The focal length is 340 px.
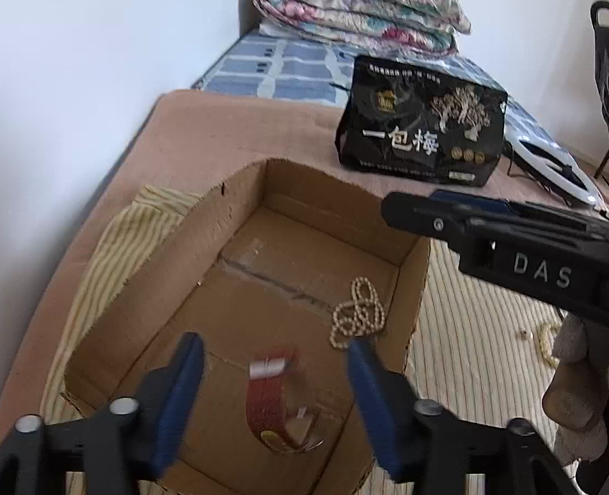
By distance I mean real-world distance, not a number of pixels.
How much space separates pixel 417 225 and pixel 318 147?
0.339m

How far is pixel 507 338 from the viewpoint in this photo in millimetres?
281

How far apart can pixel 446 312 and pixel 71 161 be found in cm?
41.5

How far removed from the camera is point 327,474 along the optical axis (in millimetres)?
179

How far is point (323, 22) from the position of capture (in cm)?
91.3

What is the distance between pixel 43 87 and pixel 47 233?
0.147 metres

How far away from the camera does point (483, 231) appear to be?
99mm

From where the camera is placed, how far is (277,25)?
0.924m

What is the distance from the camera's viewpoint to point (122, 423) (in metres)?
0.058

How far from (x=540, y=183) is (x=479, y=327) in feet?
1.313

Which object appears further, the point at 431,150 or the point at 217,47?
the point at 217,47

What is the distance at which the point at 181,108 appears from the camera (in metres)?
0.472

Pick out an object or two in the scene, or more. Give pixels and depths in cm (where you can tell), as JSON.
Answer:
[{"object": "cardboard box", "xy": [141, 305], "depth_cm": 20.8}, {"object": "red watch strap", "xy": [269, 406]}, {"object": "striped cloth", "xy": [478, 349], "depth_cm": 27.1}]

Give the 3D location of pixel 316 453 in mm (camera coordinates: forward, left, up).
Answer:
(196, -11, -138)

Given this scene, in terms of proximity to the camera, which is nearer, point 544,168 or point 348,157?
point 348,157

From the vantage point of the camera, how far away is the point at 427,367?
10.05 inches

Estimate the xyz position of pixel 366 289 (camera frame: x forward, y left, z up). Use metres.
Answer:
(0.289, -0.054, -0.036)

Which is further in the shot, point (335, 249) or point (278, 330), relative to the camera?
point (335, 249)
